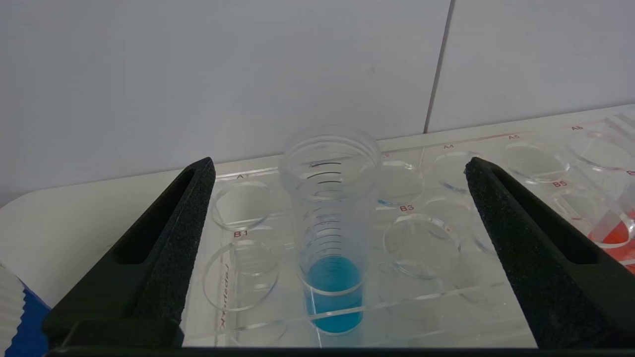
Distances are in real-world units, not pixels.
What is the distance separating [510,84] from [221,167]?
0.845 ft

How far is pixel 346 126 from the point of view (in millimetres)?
274

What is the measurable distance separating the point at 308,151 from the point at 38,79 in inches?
7.71

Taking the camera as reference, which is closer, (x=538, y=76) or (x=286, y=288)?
(x=286, y=288)

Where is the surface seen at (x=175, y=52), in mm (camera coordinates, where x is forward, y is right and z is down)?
(212, -92, -82)

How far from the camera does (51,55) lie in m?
0.203

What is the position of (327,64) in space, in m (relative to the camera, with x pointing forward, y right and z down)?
(0.233, 0.009, -0.081)

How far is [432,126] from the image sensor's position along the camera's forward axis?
0.947 feet

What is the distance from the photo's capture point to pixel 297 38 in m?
0.217

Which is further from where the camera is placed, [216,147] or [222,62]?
[216,147]

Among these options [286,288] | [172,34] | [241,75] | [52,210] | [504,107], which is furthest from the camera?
[504,107]

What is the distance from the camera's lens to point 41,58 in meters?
0.204

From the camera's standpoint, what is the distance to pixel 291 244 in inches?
7.48

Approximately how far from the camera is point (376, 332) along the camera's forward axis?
7.08 inches

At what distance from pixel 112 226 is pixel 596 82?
1.427 ft

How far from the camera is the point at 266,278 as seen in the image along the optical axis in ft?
0.591

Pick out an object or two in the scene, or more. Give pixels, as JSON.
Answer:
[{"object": "blue-pigment test tube", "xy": [330, 232]}]

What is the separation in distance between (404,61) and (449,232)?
129 millimetres
